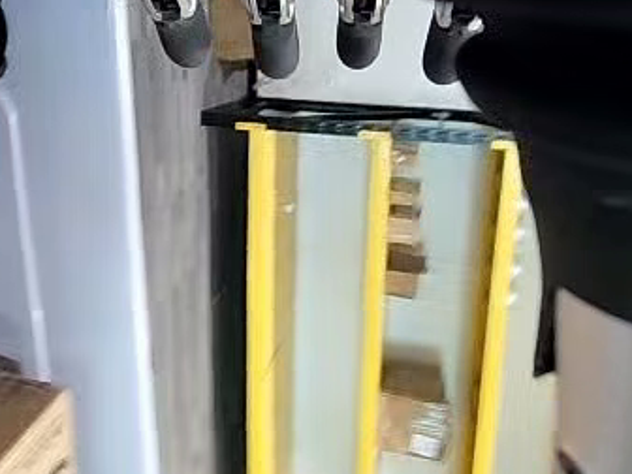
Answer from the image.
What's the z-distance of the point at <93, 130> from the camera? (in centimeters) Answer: Approximately 35.1 centimeters
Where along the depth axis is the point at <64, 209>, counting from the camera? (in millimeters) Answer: Approximately 373 millimeters
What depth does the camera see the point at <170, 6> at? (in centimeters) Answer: Approximately 14.6 centimeters
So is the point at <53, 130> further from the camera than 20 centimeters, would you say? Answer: Yes
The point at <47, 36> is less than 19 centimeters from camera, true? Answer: No
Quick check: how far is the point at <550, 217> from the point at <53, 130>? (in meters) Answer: Approximately 0.347 meters
